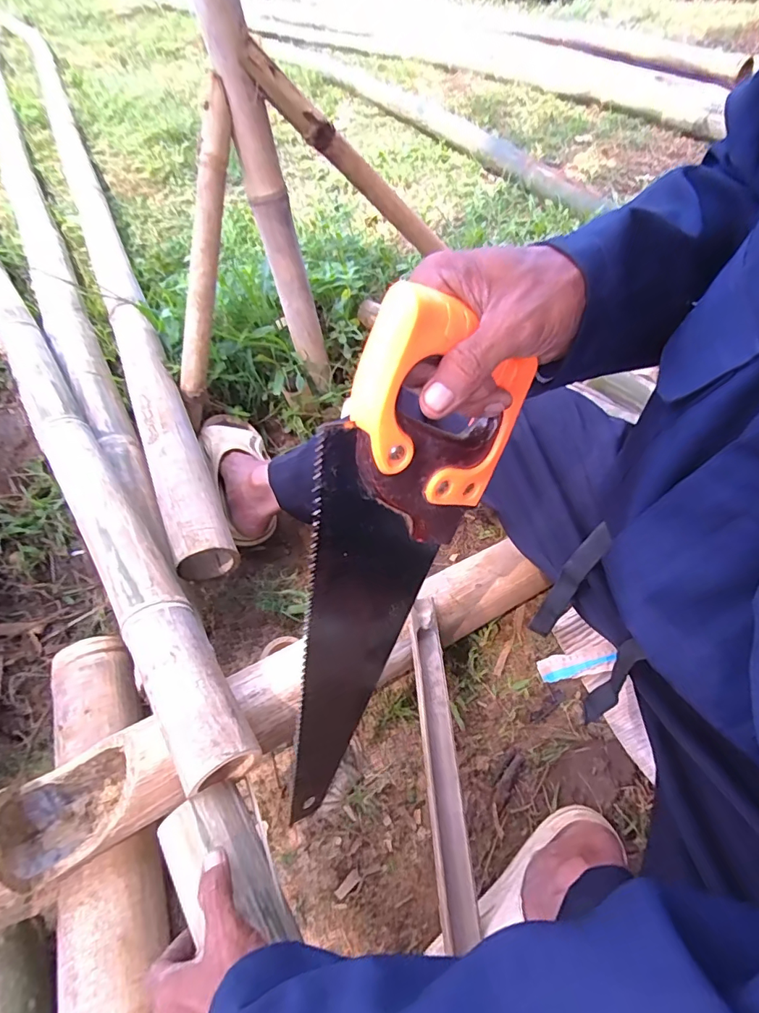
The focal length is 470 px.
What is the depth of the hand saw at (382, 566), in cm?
33.6
